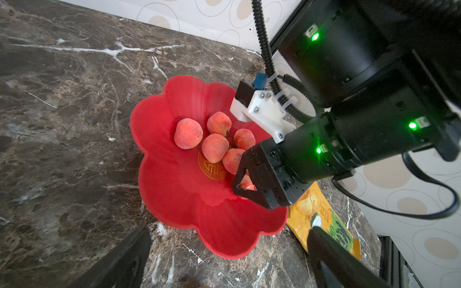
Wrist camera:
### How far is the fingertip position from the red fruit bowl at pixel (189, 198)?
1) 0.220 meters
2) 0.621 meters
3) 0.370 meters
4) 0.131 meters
4

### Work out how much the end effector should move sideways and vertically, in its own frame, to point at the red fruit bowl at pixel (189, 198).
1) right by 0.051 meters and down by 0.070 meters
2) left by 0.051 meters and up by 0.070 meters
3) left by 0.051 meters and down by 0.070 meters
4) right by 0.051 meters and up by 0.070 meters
3

